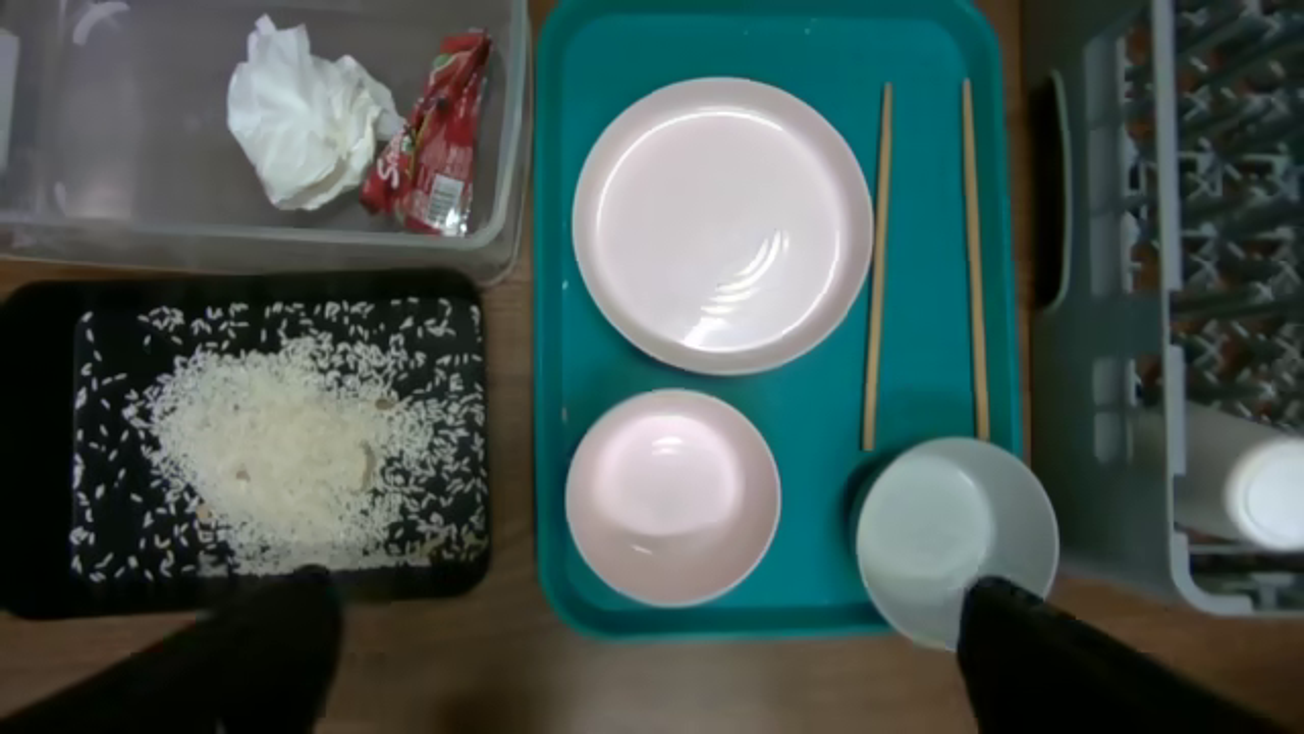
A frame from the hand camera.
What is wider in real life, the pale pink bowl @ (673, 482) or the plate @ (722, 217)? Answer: plate
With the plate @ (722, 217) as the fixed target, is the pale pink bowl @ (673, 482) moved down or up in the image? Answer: up
